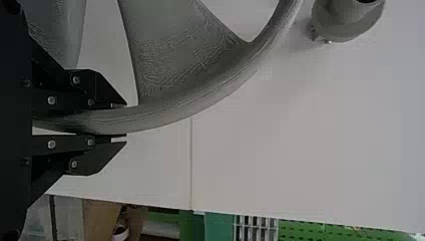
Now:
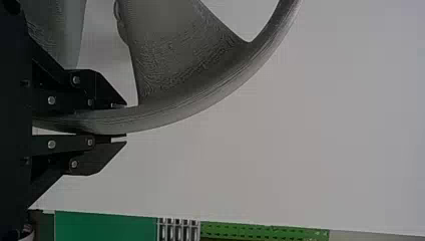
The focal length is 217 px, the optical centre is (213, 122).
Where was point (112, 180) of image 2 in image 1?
[272, 181]
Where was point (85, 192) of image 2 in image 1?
[242, 194]
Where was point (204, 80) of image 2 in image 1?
moved
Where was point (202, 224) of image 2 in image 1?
[277, 226]
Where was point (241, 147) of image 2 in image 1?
out of view
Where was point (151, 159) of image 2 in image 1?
[316, 159]
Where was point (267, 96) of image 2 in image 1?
out of view
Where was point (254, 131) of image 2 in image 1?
out of view
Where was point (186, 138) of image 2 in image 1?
[358, 135]
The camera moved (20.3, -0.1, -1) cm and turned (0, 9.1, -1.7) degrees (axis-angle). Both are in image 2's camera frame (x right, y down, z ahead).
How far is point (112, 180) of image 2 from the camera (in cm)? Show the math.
Match in image 1: (272, 181)
Lens distortion: small
Without the rotation = (272, 181) rotated by (0, -9.1, 1.7) degrees = (235, 180)
Parallax in x = 235 − 112 = 123 px
Pixels from centre = 235 − 213 = 22 px
Depth = (focal length × move right − pixels from centre × move ahead) / parallax = (217 × 20.3 − 22 × (-1)) / 123 = (4405.1 − (-22)) / 123 = 4427.1 / 123 = 36.0 cm
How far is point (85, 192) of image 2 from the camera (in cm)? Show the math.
Match in image 1: (242, 194)
Lens distortion: small
Without the rotation = (242, 194) rotated by (0, -9.1, 1.7) degrees = (205, 194)
Parallax in x = 205 − 85 = 120 px
Pixels from centre = 205 − 213 = -8 px
Depth = (focal length × move right − pixels from centre × move ahead) / parallax = (217 × 20.3 − (-8) × (-1)) / 120 = (4405.1 − 8) / 120 = 4397.1 / 120 = 36.6 cm
